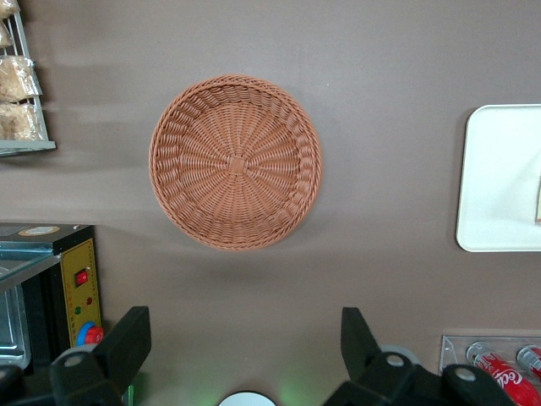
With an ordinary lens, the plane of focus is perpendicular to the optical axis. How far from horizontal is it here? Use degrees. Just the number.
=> 11
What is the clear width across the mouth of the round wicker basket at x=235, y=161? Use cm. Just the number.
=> 27.3
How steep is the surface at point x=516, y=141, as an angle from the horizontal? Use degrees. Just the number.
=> 0
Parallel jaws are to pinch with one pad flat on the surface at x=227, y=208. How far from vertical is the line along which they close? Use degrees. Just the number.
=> 3
